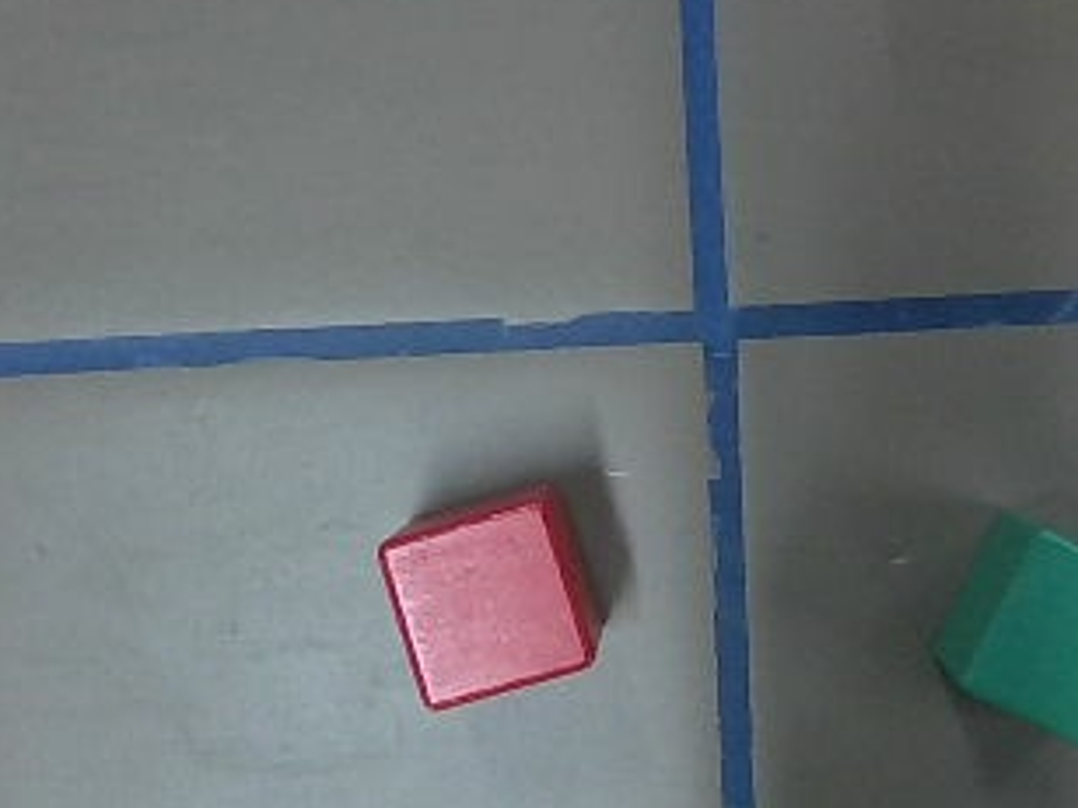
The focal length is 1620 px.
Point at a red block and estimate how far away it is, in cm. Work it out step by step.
Position in the image: (488, 582)
Edges: (401, 623), (583, 572)
Apparent size = √((583 - 401)² + (623 - 572)²) = 189 px
Real size ≈ 5.1 cm
Distance from the camera = focal length × real size / apparent size = 1620 × 5.1 / 189 = 43.7 cm
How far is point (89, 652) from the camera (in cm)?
49.5
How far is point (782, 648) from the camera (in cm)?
49.1
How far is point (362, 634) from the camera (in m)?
0.494
